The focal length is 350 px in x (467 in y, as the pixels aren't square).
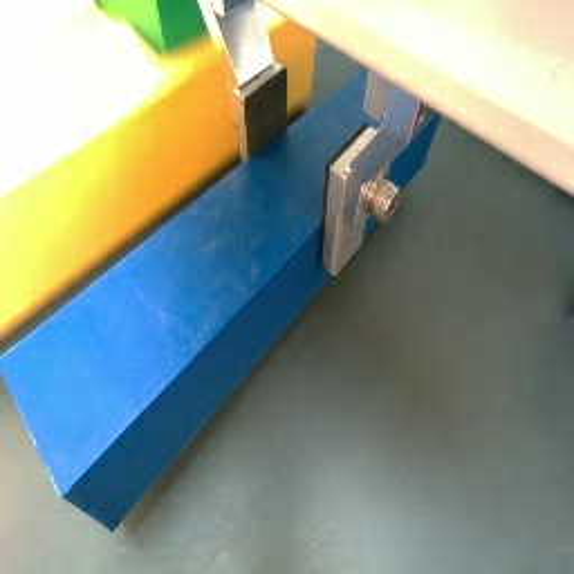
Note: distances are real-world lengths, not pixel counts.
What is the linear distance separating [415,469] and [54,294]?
17.1 cm

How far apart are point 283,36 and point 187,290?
13.8cm

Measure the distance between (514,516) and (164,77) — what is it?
20.1cm

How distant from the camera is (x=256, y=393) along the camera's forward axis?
0.151 metres

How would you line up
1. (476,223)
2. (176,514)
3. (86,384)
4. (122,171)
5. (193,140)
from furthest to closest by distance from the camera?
(476,223), (193,140), (122,171), (176,514), (86,384)

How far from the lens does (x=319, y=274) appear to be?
0.466 ft

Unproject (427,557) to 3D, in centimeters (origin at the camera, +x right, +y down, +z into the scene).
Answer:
(5.4, 7.5, 12.8)

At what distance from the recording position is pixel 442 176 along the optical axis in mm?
222

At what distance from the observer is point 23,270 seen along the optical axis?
0.146 metres

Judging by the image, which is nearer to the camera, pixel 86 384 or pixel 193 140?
pixel 86 384

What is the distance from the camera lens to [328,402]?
151mm

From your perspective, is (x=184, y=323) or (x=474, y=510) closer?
(x=184, y=323)

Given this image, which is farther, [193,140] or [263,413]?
[193,140]

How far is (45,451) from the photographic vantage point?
3.31 inches

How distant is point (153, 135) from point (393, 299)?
13.1cm

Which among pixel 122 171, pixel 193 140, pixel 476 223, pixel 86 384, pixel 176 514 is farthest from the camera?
pixel 476 223

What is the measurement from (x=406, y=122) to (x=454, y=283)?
0.106 m

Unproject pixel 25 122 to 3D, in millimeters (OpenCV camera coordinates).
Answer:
(-102, -49, 138)

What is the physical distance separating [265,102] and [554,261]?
0.178 m

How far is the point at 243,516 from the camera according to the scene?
0.426 ft

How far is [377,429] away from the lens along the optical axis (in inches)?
5.81

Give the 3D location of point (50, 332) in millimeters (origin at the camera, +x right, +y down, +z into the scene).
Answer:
(-66, 10, 99)

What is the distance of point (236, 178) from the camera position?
0.135 metres
